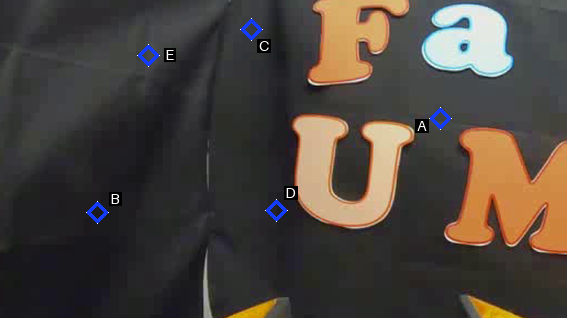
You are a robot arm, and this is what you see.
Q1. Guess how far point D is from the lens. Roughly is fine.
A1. Somewhere near 969 millimeters.

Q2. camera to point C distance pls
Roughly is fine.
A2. Somewhere near 1018 millimeters.

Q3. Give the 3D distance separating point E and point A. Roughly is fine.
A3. Looks like 746 millimeters.

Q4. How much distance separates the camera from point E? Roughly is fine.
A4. 816 millimeters from the camera.

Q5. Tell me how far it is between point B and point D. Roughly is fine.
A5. Roughly 485 millimeters in a straight line.

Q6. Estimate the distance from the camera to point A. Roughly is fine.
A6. It's roughly 753 millimeters from the lens.

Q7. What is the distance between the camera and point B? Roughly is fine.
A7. The depth is 708 millimeters.

